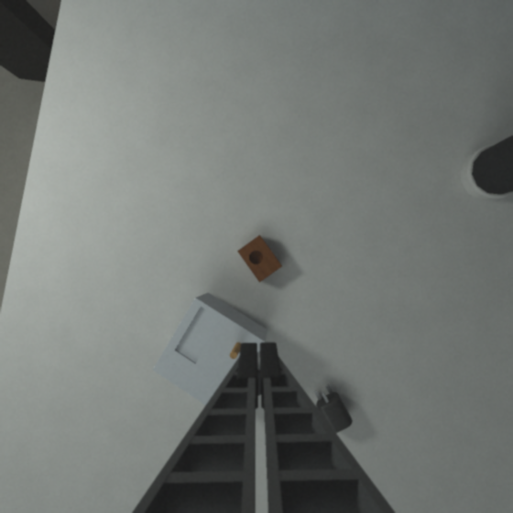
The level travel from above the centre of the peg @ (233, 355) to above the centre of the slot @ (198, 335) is 6.5 cm.
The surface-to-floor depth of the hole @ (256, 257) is 1.3 cm.
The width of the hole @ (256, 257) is 2.4 cm.
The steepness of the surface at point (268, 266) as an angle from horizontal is 0 degrees.
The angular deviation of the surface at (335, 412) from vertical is 89 degrees.
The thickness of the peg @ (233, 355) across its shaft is 1.1 cm.
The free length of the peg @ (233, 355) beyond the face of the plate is 4.5 cm.
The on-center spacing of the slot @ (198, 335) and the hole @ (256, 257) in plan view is 14.9 cm.
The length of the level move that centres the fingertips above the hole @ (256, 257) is 6.3 cm.
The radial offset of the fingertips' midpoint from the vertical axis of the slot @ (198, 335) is 13.5 cm.
